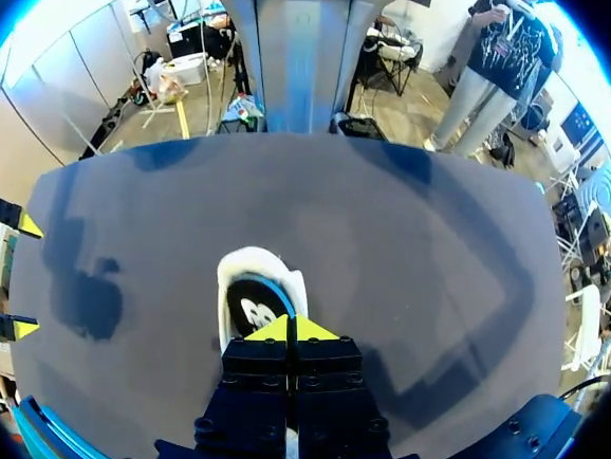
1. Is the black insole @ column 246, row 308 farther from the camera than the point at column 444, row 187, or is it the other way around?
The point at column 444, row 187
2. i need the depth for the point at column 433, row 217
Roughly 31.6 centimetres
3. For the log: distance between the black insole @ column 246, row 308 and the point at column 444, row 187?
Roughly 37.1 centimetres
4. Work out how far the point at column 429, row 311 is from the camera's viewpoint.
Roughly 26.0 centimetres
